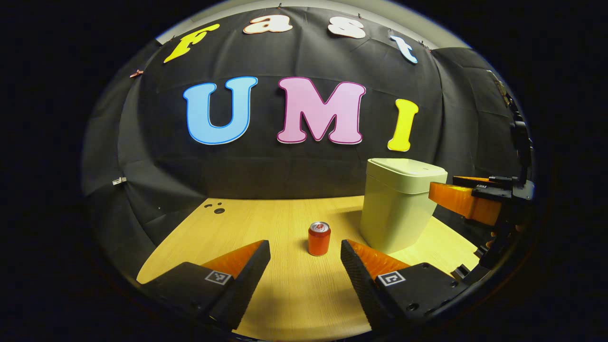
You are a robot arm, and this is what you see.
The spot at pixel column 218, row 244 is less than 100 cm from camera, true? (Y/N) Y
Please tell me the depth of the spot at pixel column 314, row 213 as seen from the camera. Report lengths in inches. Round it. It's roughly 26 in from the lens.
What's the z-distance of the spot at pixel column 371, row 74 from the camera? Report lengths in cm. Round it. 50 cm, roughly.
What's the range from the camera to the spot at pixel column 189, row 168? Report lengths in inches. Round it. 24 in from the camera.
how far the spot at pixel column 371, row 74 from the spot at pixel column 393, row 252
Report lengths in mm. It's about 838 mm.
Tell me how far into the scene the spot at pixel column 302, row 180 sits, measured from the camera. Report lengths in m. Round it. 0.71 m from the camera.
